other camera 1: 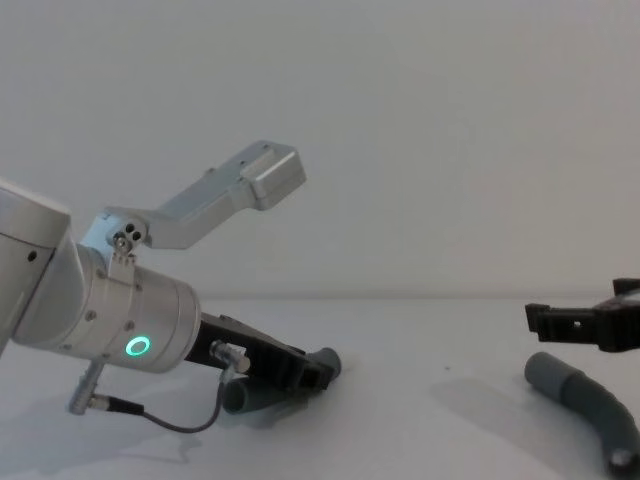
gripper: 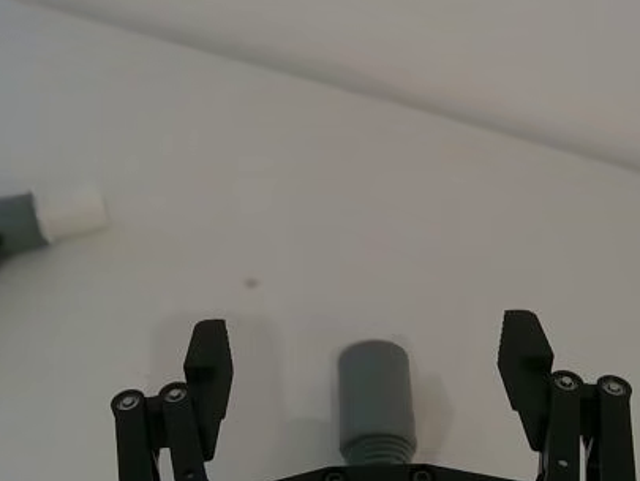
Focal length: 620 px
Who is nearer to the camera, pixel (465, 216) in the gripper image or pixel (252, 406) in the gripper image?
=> Pixel (252, 406) in the gripper image.
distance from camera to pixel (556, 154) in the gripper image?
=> 362 millimetres.
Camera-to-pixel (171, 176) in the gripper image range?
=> 323 millimetres.
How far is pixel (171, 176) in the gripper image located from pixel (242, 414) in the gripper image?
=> 141 millimetres.
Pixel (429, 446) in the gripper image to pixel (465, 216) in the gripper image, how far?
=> 130 millimetres.
